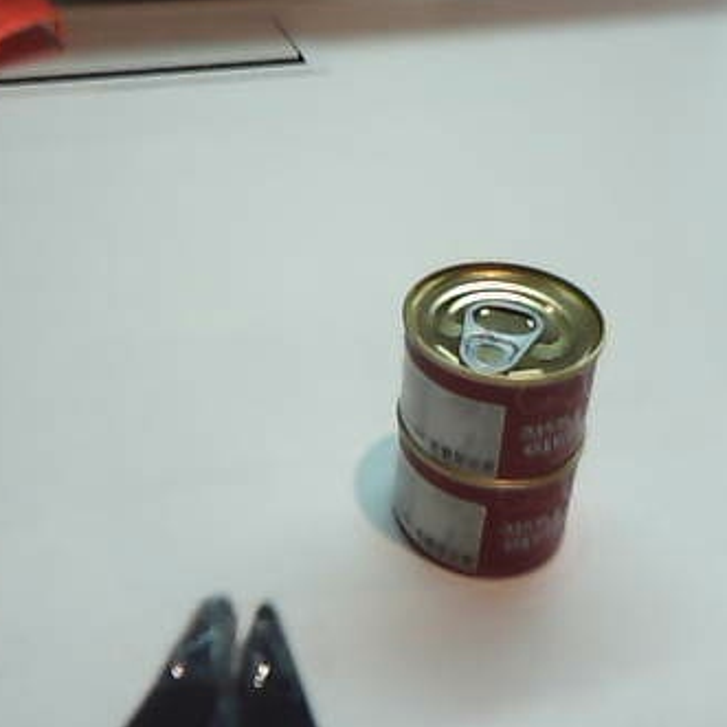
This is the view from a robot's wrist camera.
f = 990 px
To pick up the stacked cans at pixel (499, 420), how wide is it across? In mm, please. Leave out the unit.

50

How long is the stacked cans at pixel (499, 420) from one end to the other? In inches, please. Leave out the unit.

3.5

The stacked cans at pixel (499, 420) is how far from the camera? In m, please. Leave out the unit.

0.252

